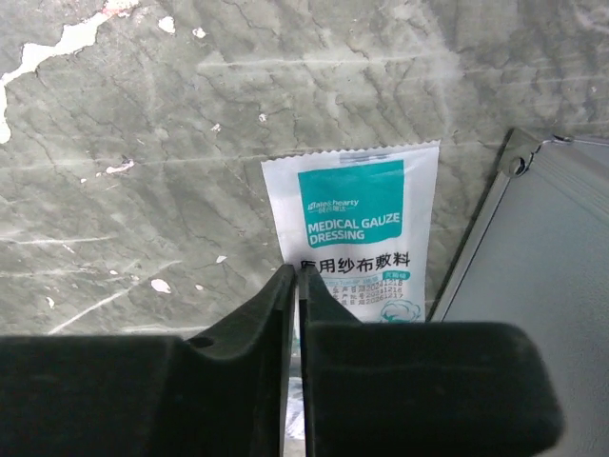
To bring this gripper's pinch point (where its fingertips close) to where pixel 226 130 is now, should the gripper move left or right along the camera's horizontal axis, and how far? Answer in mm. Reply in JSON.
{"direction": "left", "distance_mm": 24}

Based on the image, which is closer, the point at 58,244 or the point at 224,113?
the point at 224,113

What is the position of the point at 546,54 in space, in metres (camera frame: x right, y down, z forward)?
(0.072, -0.052, 0.113)

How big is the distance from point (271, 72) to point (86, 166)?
0.224 ft

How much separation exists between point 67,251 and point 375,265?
118 mm

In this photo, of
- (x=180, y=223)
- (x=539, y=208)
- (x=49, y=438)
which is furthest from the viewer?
(x=180, y=223)

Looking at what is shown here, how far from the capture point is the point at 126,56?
4.14 inches

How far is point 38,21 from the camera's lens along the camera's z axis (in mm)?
99

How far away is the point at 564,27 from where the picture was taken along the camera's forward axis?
0.356 feet

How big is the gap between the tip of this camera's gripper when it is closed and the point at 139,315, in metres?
0.075

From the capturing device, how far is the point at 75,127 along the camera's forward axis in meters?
0.115

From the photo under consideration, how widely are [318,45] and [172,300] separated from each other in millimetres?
114

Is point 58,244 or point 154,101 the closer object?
point 154,101

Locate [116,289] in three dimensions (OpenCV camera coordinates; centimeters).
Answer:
(-7.9, 2.6, 15.1)

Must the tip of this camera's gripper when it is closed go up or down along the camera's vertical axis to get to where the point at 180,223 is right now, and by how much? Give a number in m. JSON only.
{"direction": "up", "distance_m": 0.018}

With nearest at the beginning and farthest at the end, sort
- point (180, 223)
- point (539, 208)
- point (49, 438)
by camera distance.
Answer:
point (49, 438) → point (539, 208) → point (180, 223)

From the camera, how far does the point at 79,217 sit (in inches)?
5.20

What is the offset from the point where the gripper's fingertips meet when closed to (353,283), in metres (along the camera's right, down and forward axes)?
(0.020, 0.007, 0.004)

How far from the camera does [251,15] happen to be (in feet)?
0.334

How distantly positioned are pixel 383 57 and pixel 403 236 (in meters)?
0.065

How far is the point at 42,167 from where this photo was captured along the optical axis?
0.398ft

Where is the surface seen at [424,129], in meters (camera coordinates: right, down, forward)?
(0.037, -0.032, 0.123)

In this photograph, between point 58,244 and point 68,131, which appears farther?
point 58,244

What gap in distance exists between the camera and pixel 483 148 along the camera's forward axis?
5.04 inches

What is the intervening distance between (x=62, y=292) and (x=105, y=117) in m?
0.080

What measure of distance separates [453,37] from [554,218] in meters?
0.059

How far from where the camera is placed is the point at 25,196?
12.6 cm
